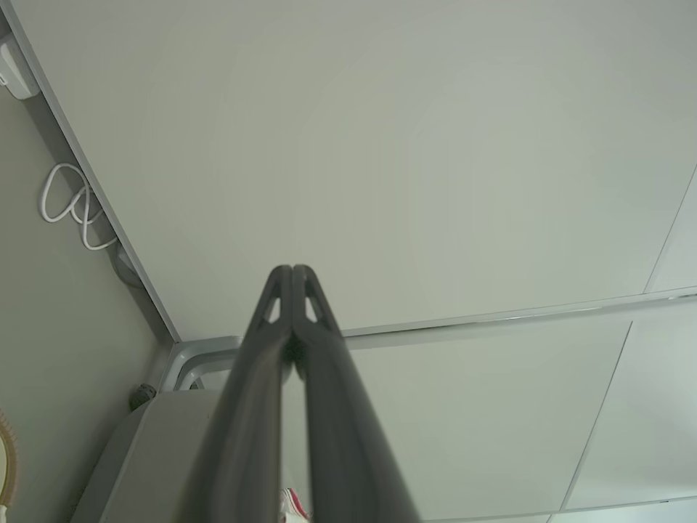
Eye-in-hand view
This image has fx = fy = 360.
Do you think the surface at (440,99) or the surface at (671,204) is closer to the camera?
surface at (440,99)
Do you think the surface at (550,349) or the surface at (230,46) is closer to the camera?
surface at (230,46)
Do you think the surface at (281,177) or the surface at (400,406) is closer to the camera?
surface at (281,177)
